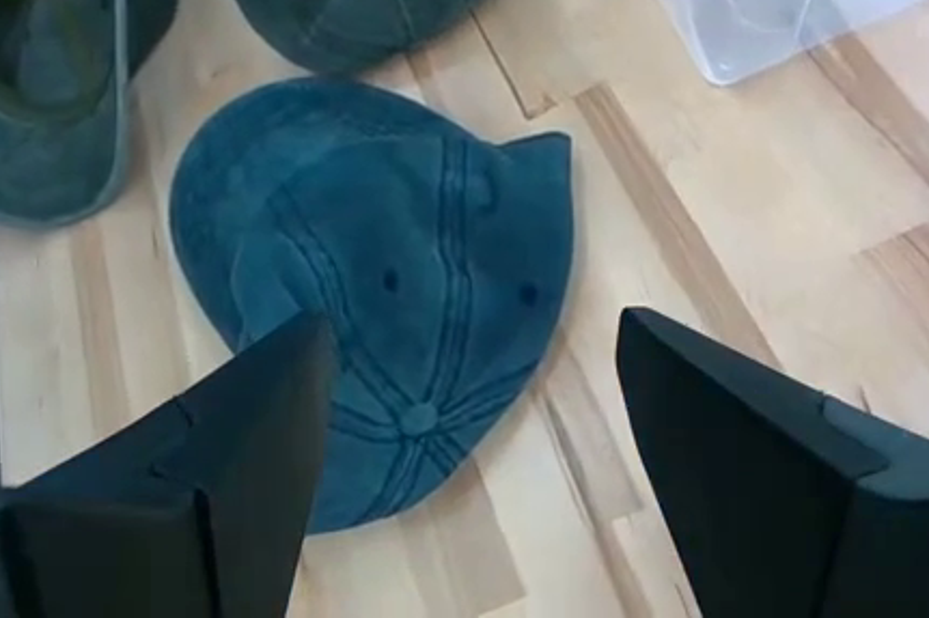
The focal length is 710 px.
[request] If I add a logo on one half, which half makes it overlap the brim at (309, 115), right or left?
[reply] Left.
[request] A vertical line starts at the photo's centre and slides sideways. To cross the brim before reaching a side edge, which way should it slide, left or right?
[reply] Left.
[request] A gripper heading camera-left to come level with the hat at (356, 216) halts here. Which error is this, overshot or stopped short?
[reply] Stopped short.
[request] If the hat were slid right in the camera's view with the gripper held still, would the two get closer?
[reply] Yes.
